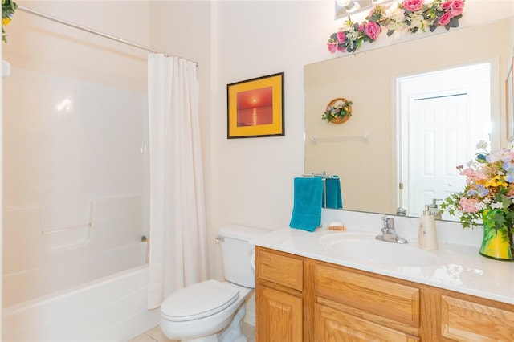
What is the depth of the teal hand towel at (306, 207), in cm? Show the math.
Edge pixels: (309, 176), (304, 230)
Real span ≈ 31.0 cm
Span in pixels = √((309 − 304)² + (230 − 176)²) = 54 px
Focal length ≈ 280 px
Distance from the camera = focal length × real span ÷ span in pixels = 280 × 31.0 ÷ 54 = 160.7 cm
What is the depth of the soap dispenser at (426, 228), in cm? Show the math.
Edge pixels: (427, 205), (427, 250)
Real span ≈ 19.9 cm
Span in pixels = 250 − 205 = 45 px
Distance from the camera = focal length × real span ÷ span in pixels = 280 × 19.9 ÷ 45 = 123.8 cm
